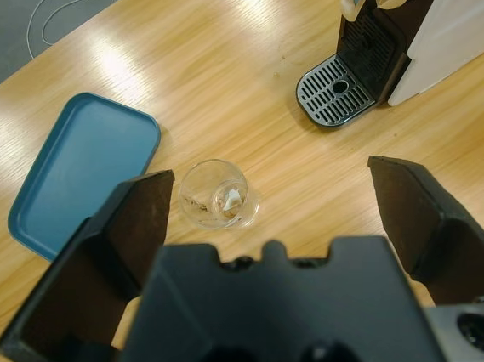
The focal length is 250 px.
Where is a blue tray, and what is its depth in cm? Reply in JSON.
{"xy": [84, 168], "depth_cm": 37.0}
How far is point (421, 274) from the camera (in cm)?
8.6
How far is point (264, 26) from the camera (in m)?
0.374
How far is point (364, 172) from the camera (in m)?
0.319
